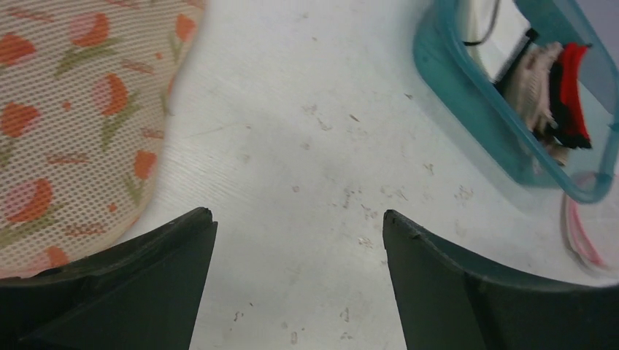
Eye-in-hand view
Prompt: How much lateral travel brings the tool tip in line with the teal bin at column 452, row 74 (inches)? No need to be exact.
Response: 7 to the right

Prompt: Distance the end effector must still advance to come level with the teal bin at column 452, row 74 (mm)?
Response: 261

